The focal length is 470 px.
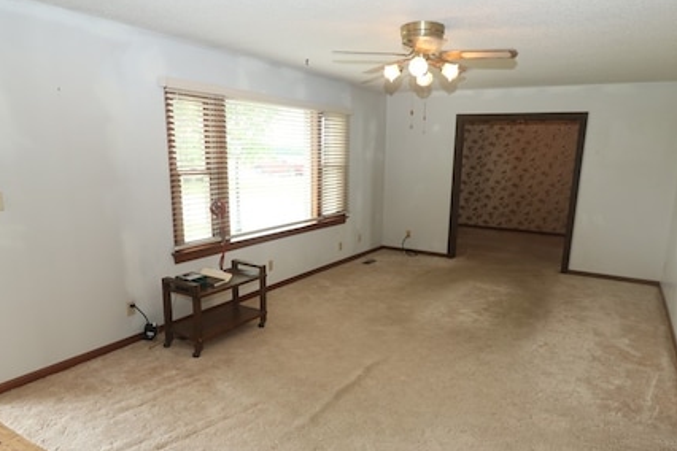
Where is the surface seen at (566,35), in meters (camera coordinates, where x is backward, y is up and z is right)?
(-3.01, 1.20, 1.46)

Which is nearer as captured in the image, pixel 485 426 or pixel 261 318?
pixel 485 426

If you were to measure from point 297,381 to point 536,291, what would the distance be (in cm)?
301

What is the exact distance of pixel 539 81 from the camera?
4980mm

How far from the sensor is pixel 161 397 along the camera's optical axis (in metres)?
2.69

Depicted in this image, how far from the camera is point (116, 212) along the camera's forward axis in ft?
10.6

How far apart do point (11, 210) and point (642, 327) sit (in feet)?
15.2

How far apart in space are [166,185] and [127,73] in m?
0.78

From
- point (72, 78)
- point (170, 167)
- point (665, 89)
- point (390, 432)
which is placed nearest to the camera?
point (390, 432)

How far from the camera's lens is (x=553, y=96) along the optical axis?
17.5 feet

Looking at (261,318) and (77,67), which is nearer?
(77,67)

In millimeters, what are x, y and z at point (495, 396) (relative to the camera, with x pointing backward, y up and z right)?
(-2703, -1033, 945)

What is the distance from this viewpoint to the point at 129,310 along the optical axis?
338cm

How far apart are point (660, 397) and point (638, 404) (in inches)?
7.6

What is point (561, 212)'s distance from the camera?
313 inches

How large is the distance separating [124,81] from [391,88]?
2.60m

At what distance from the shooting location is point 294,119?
4.79 m

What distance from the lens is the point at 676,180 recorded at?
4845mm

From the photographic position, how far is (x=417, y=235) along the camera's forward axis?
645 cm

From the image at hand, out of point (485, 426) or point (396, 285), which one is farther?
point (396, 285)

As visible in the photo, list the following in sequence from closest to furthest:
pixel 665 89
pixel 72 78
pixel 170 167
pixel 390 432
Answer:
1. pixel 390 432
2. pixel 72 78
3. pixel 170 167
4. pixel 665 89

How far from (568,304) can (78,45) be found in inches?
175

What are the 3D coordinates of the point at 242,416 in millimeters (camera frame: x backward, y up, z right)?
(-2495, -1053, -524)
